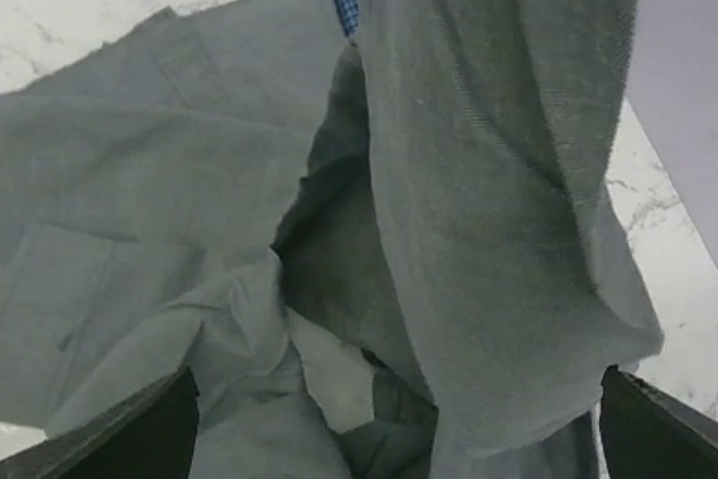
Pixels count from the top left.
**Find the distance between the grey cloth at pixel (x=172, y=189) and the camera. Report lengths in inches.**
17.8

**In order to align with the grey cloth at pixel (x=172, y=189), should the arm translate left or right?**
left

